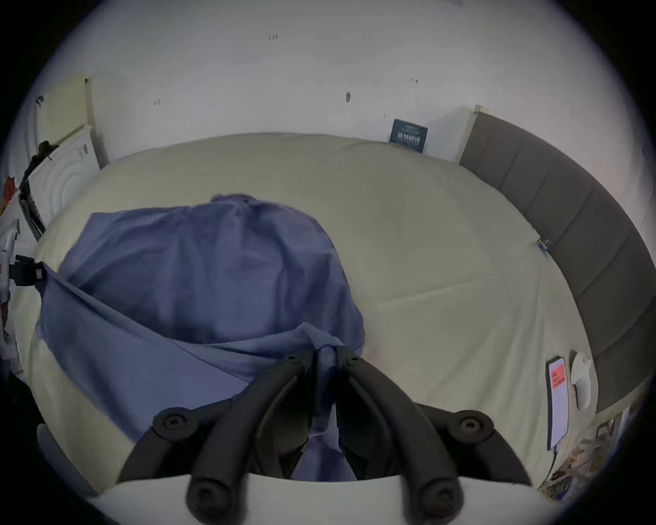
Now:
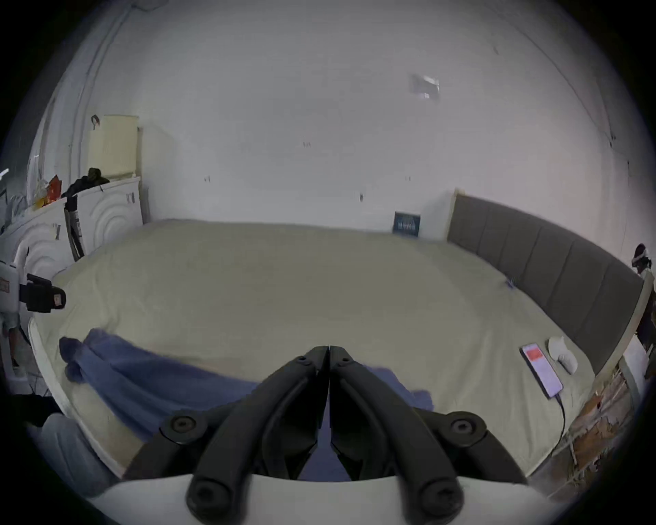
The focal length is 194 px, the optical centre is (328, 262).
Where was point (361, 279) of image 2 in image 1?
[319, 206]
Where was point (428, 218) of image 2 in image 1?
[436, 134]
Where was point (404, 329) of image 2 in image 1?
[375, 326]
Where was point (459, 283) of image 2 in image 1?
[480, 231]
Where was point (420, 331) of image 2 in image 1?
[406, 331]
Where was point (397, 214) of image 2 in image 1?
[397, 122]
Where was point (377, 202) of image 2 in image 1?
[370, 104]
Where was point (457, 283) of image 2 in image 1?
[478, 230]
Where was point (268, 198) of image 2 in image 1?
[225, 107]
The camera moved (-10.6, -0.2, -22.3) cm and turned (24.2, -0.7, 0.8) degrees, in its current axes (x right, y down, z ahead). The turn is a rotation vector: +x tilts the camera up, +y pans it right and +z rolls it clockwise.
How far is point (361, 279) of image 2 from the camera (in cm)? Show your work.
In image 1: (319, 206)
Lens distortion: small
With the camera's turn undone = (319, 206) rotated by (-24.2, 0.7, -0.8) degrees = (321, 290)
Shift in x = 321 - 361 = -40 px
Pixels from centre = 321 - 328 = -7 px
Depth = (focal length * move right - pixels from centre * move ahead) / shift = (194 * (-10.6) - (-7) * (-22.3)) / (-40) = (-2056.4 - 156.1) / (-40) = -2212.5 / (-40) = 55.3 cm
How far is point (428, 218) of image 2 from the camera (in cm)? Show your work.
In image 1: (436, 134)
Lens distortion: too large to triangulate
Depth by eye ~ 111.7 cm
